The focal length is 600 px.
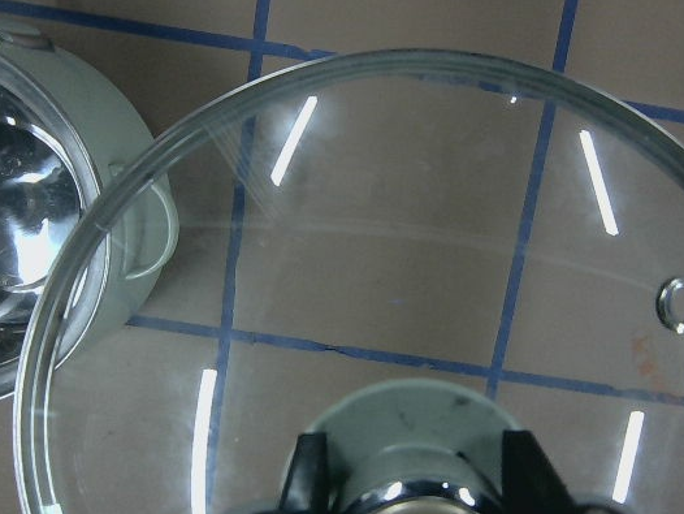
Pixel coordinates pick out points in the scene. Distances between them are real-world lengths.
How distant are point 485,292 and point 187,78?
0.983 ft

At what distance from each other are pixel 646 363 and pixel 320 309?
0.284 metres

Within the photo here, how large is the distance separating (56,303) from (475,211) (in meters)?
0.350

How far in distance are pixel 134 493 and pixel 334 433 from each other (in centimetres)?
45.0

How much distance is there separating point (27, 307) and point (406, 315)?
0.979 feet

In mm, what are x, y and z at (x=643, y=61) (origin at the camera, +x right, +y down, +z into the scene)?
(237, -154, 464)

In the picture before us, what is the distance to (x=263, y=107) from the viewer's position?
18.6 centimetres

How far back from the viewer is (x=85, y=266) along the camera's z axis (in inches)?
7.65

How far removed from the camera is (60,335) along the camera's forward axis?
19.7 centimetres

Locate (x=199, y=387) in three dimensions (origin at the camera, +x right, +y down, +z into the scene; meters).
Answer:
(-0.123, 0.113, 0.534)

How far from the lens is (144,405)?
530 mm

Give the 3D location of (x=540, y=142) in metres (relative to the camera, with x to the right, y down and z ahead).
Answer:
(0.148, -0.085, 0.443)

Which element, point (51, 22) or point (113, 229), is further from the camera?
point (51, 22)

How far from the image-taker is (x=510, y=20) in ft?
1.516

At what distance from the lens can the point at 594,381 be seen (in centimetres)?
52.3

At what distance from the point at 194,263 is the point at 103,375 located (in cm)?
12.4

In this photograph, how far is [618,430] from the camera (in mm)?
524

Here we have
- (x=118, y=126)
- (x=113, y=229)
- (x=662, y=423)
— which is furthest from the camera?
(x=662, y=423)

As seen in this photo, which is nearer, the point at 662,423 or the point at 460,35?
the point at 460,35

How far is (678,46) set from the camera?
459 mm

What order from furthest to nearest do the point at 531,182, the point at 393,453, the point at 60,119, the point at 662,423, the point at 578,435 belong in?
the point at 578,435 > the point at 662,423 > the point at 531,182 > the point at 60,119 > the point at 393,453

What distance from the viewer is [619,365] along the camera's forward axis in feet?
1.699

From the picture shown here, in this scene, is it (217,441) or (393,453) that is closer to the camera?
(393,453)
